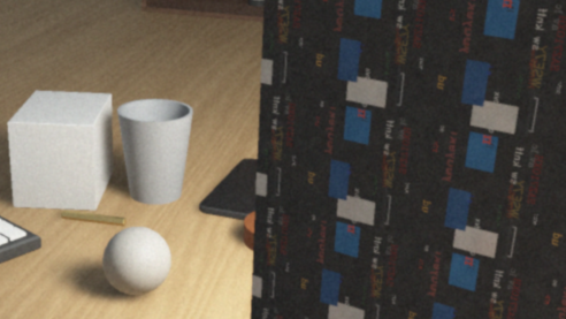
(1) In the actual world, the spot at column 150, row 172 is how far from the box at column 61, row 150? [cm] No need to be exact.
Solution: 9 cm.
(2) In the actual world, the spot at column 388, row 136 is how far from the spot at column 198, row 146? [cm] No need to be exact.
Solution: 66 cm.
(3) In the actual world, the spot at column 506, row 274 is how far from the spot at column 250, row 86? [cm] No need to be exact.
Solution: 94 cm.
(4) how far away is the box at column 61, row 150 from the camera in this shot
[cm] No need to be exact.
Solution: 84 cm.
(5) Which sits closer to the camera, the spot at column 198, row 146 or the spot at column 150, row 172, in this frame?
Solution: The spot at column 150, row 172.
